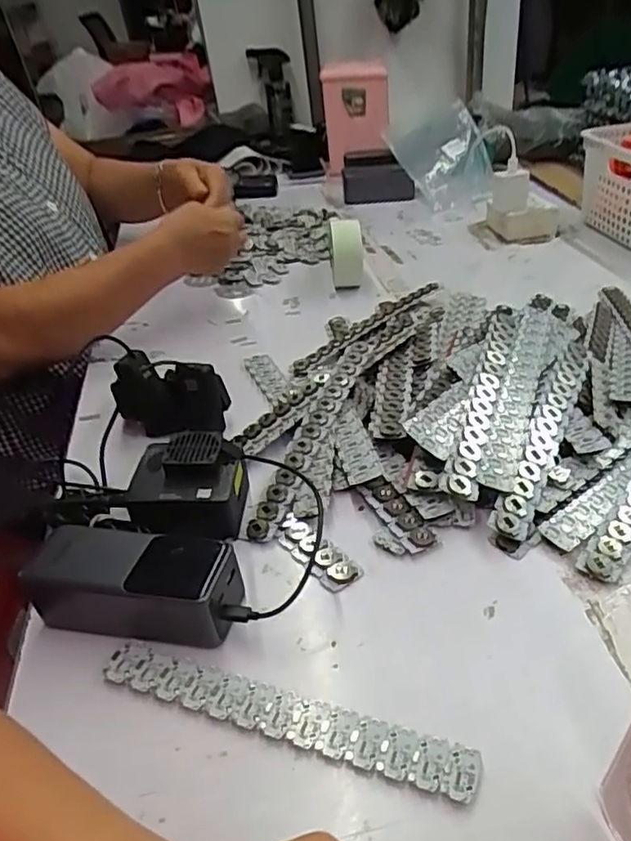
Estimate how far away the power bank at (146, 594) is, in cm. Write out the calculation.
Edge pixels: (23, 569), (244, 599)
Actual size ~ 14.8 cm
Size in the image = sqrt((244 - 23)**2 + (599 - 569)**2) = 223 px
Focal length ~ 610 px
Depth = focal length * actual size / size in the image = 610 * 14.8 / 223 = 40.5 cm
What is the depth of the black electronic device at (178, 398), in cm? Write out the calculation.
Edge pixels: (112, 393), (228, 393)
Actual size ~ 10.8 cm
Size in the image = 228 - 112 = 116 px
Depth = focal length * actual size / size in the image = 610 * 10.8 / 116 = 56.8 cm
